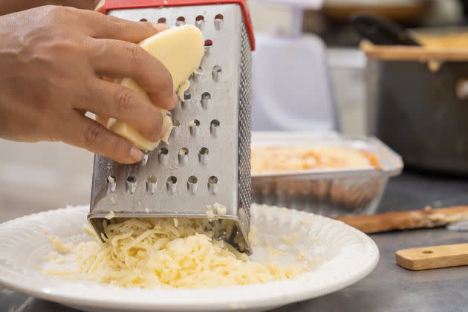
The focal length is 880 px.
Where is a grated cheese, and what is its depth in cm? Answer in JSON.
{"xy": [169, 258], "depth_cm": 61.2}
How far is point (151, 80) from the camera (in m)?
0.59
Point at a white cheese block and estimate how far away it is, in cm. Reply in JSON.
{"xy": [180, 68], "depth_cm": 64.3}
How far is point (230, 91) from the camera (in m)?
0.66
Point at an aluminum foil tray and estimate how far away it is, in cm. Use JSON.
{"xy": [325, 180], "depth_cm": 85.2}
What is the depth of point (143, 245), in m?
0.64
